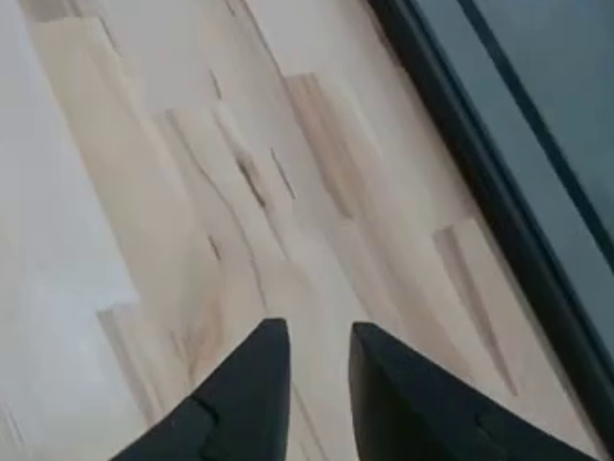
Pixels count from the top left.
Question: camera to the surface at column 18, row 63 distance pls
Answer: Roughly 11.3 inches.

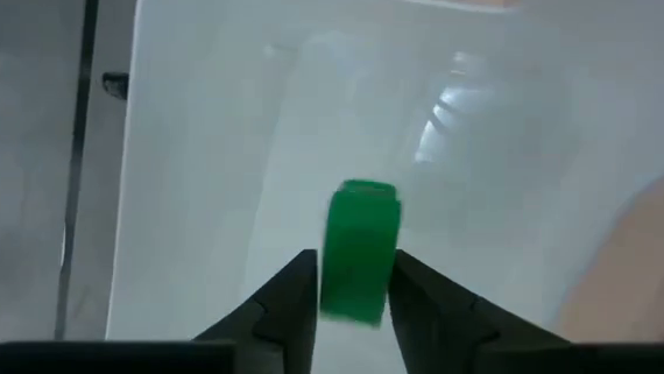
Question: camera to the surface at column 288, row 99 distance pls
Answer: Roughly 6.8 inches.

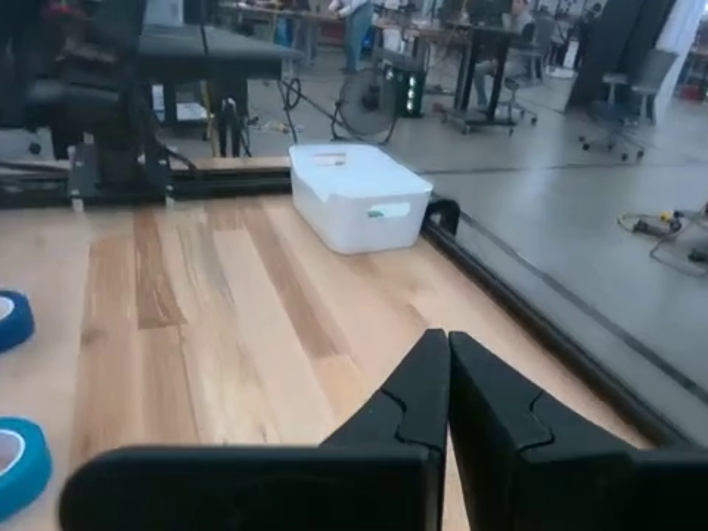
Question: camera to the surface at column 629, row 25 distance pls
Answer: Roughly 181.7 inches.

